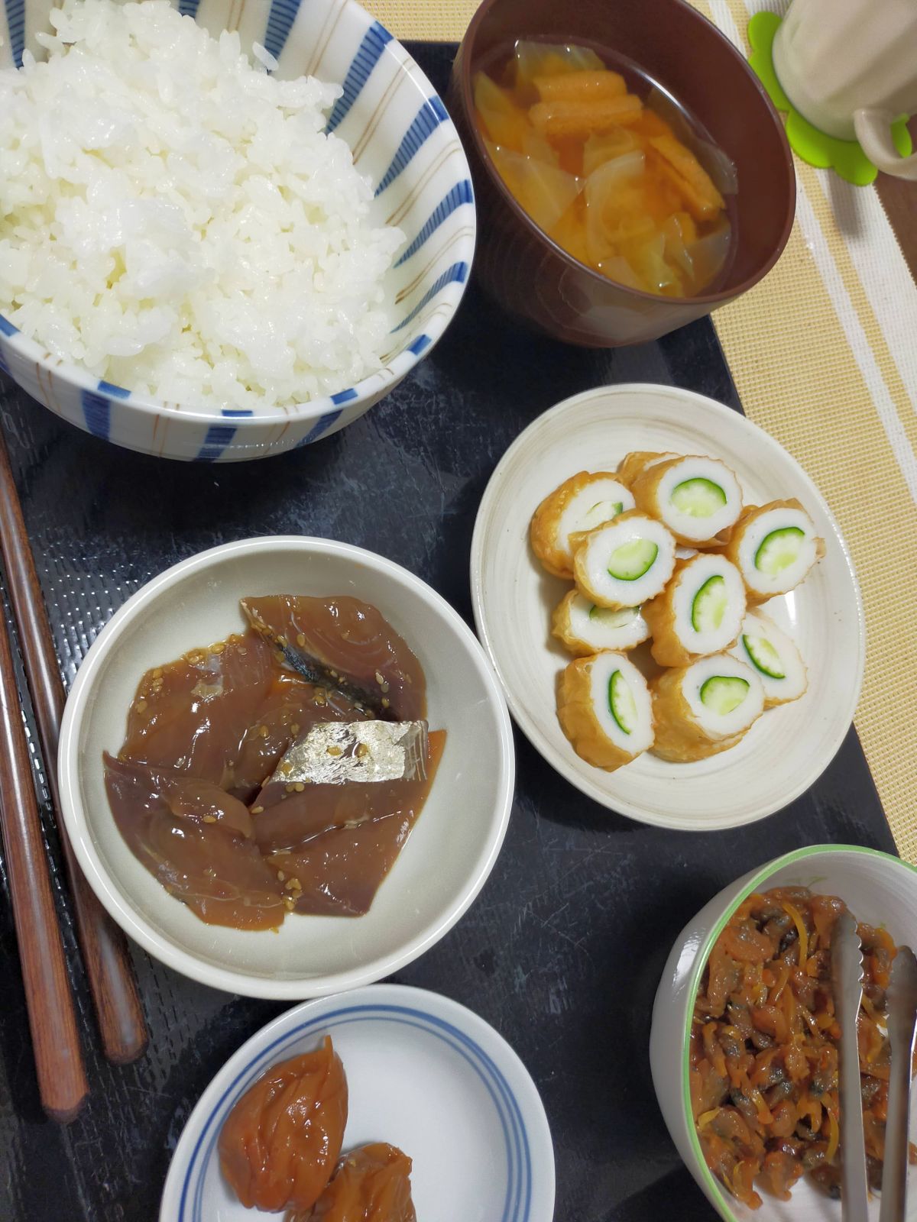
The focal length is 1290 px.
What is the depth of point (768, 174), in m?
0.38
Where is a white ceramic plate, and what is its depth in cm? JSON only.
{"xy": [537, 594], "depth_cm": 37.0}
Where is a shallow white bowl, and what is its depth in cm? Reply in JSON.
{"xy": [432, 841], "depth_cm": 32.6}
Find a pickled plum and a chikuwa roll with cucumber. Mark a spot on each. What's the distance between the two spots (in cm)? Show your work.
Pickled plum: at (286, 1133), depth: about 29.7 cm
Chikuwa roll with cucumber: at (690, 496), depth: about 37.4 cm
Difference across the image: about 18.8 cm
Depth difference = 37.4 - 29.7 = 7.7 cm
Total distance = sqrt(difference across the image^2 + depth difference^2) = sqrt(18.8^2 + 7.7^2) = 20.3 cm
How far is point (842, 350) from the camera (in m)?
0.45
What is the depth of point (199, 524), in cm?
34.3
